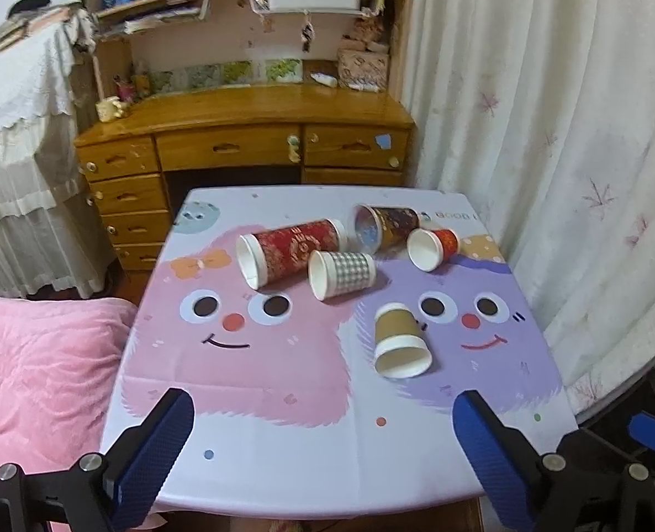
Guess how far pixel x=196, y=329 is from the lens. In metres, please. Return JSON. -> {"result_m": 0.545}
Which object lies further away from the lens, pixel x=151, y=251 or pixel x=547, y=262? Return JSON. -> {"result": "pixel x=151, y=251"}
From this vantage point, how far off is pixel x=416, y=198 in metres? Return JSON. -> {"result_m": 0.891}
